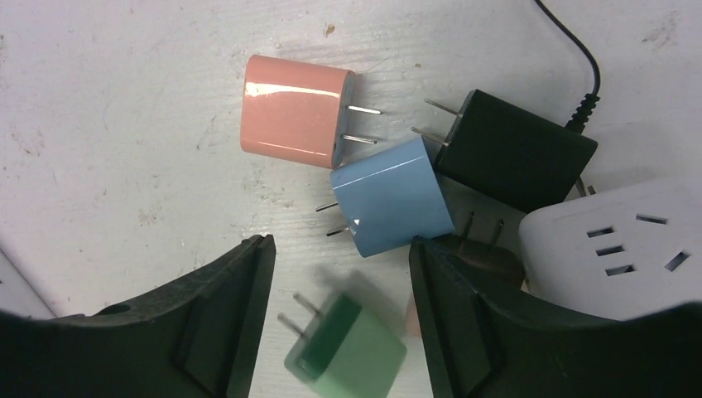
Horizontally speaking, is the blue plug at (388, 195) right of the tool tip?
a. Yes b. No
a. Yes
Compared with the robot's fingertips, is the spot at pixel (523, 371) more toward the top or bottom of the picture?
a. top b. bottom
b. bottom
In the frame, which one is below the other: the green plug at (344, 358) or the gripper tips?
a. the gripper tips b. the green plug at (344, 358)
b. the green plug at (344, 358)
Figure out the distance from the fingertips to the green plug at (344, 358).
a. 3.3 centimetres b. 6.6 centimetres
b. 6.6 centimetres
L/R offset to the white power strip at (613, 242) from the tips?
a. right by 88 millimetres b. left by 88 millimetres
a. right by 88 millimetres
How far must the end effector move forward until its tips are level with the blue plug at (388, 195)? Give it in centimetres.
1.5 centimetres
